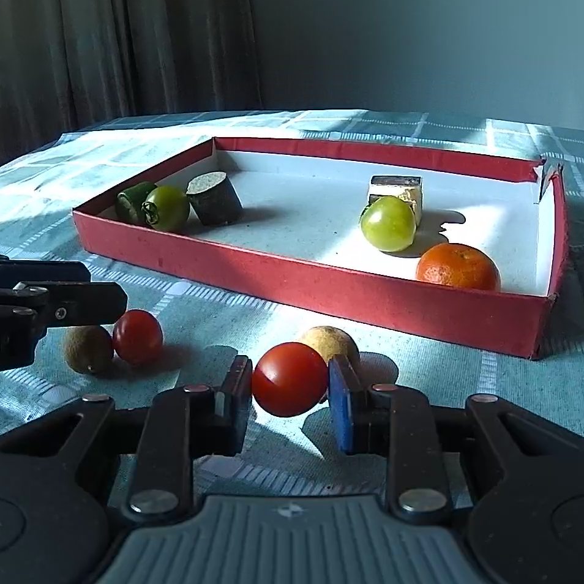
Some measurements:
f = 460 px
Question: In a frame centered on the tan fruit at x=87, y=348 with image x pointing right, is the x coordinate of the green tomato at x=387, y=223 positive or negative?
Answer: positive

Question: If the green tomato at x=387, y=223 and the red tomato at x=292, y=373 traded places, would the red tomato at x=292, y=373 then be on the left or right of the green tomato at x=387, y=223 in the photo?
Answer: right

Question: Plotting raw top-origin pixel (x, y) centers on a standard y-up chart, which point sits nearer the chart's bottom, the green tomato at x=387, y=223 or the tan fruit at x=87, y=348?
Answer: the green tomato

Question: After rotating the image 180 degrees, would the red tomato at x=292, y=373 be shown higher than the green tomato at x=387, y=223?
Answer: yes

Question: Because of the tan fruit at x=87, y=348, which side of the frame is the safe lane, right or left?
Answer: right

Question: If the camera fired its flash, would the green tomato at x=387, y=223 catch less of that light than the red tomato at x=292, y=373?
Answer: yes

